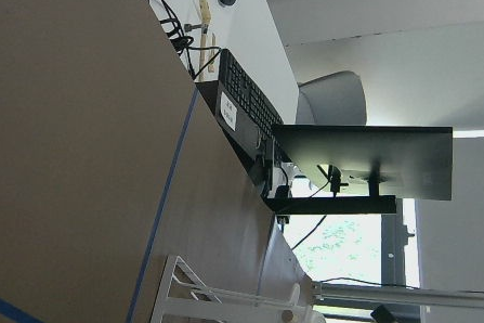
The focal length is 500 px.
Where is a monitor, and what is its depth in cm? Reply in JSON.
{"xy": [399, 160], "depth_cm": 99.5}
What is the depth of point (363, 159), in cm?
102.5
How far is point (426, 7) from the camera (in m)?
2.164
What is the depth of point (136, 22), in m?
0.622
